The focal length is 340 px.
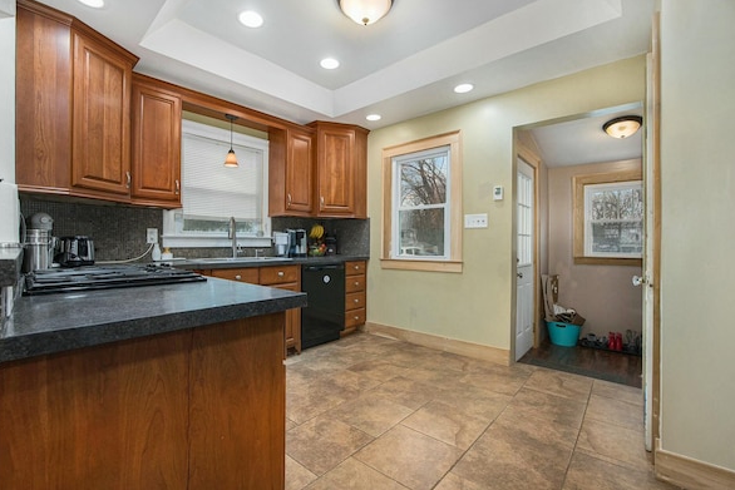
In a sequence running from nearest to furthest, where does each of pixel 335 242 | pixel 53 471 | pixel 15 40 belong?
pixel 53 471 → pixel 15 40 → pixel 335 242

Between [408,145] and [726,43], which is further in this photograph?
[408,145]

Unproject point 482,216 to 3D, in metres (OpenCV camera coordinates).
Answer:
(1.06, -0.27, 3.17)

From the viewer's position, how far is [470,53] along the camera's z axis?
8.53ft

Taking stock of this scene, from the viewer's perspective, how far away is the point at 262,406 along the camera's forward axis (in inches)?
40.6

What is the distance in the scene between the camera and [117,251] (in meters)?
2.63

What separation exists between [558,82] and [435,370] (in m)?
2.58

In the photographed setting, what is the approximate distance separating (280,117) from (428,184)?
173 centimetres

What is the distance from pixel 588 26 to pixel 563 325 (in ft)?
9.63

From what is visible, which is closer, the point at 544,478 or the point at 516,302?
the point at 544,478

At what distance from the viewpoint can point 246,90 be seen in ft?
9.58

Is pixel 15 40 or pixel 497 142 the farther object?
pixel 497 142

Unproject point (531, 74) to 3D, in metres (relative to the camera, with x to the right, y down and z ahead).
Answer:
(1.29, -1.35, 2.71)

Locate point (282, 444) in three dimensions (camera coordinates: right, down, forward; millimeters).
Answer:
(-275, 645, 1077)

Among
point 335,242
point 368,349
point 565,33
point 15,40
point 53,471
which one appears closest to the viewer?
point 53,471

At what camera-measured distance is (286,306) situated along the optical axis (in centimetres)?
104

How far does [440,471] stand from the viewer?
1605mm

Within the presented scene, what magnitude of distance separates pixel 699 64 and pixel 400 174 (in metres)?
2.60

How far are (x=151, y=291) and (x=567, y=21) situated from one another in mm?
2787

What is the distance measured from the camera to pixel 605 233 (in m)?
4.23

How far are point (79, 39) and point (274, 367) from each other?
2433 mm

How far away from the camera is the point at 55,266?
7.11 ft

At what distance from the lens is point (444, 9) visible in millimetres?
2323
